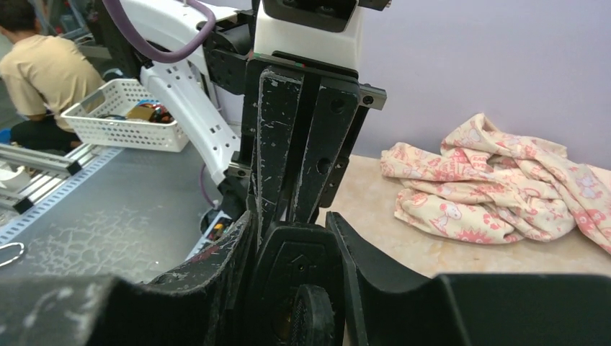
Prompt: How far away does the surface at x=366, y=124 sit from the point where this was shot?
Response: 70.9cm

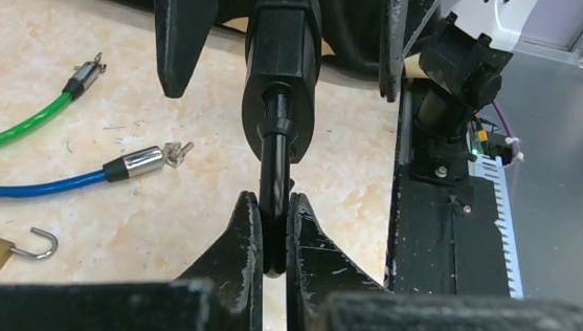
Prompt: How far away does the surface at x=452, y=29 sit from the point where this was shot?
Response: 48.8cm

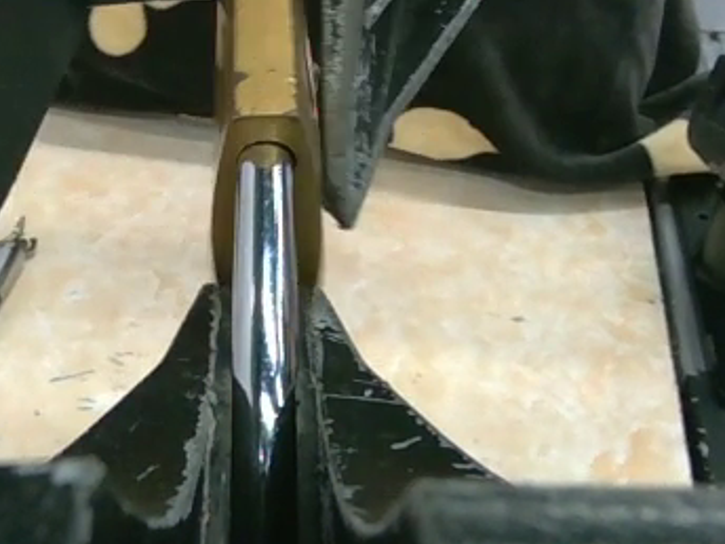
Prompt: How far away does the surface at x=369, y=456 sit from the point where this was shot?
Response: 8.4cm

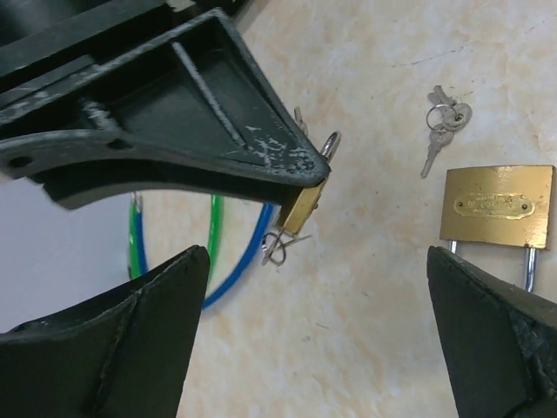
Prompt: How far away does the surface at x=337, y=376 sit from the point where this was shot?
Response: 31.7cm

